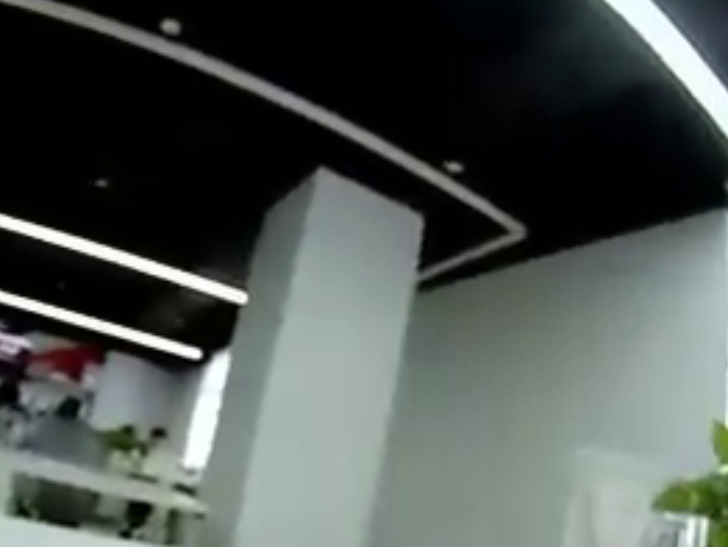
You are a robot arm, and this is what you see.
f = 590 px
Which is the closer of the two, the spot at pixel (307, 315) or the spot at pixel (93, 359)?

spot at pixel (307, 315)

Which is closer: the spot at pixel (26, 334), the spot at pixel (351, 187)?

spot at pixel (351, 187)

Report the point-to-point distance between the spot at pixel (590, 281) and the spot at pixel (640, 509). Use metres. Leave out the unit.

2.96

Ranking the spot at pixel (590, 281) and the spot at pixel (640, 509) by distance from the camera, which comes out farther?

spot at pixel (590, 281)

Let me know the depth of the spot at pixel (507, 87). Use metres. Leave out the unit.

2.64

